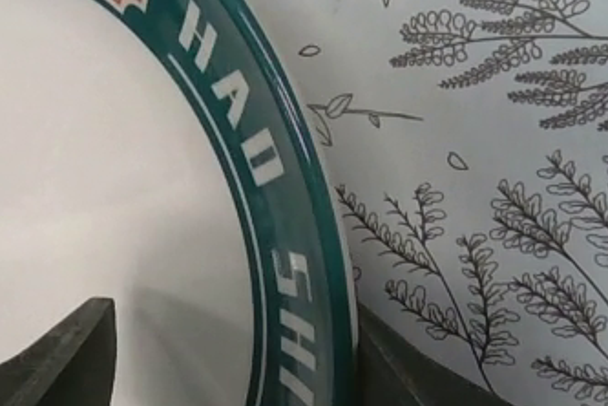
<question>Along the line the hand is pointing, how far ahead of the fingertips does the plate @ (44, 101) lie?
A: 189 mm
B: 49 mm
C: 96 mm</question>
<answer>B</answer>
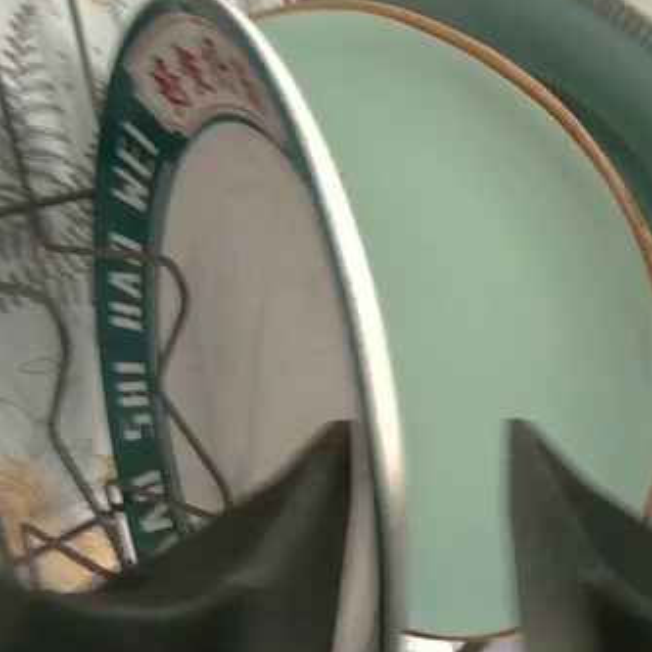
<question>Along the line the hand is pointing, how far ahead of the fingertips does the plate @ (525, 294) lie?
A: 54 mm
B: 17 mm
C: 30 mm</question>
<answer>A</answer>
